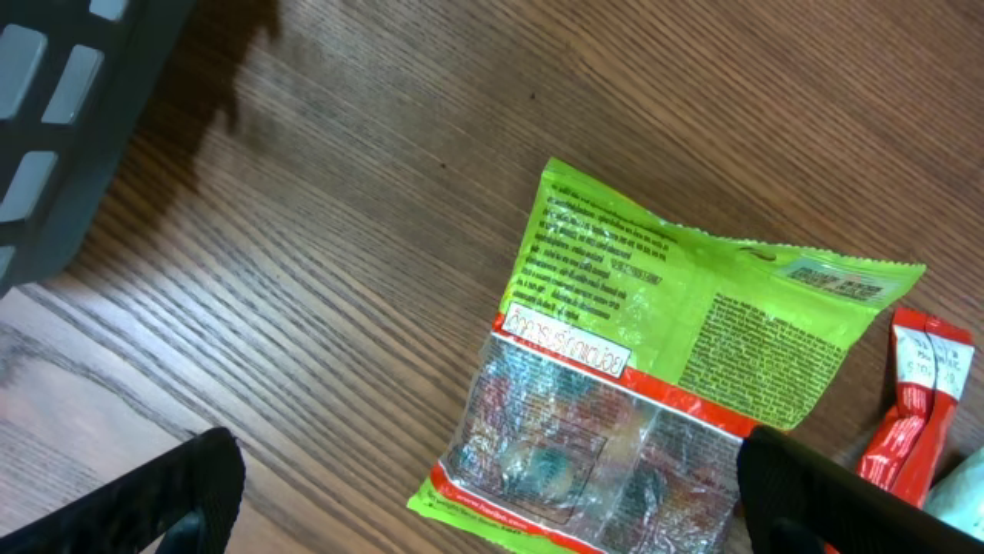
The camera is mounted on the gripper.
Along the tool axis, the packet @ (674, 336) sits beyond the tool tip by 8.9 cm.
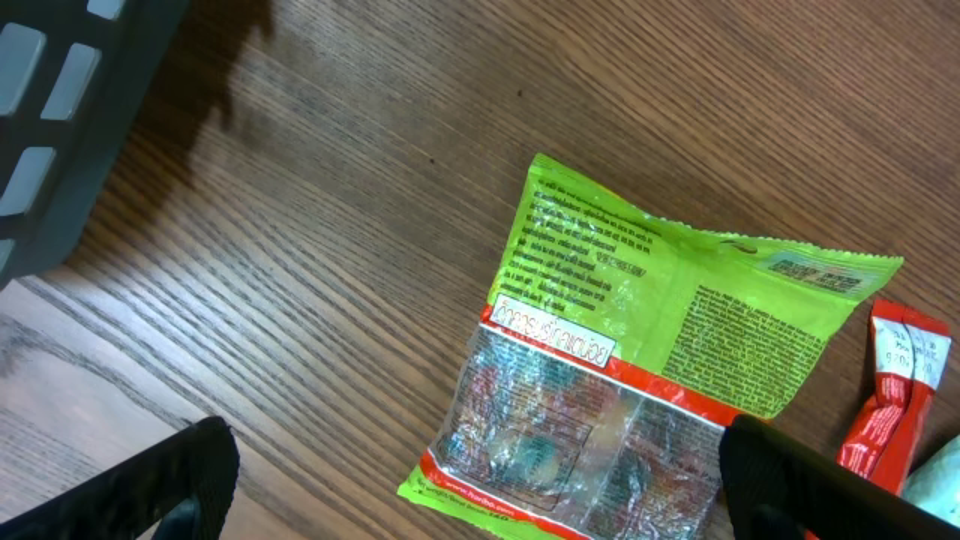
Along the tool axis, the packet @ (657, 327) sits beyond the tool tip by 8.8 cm.
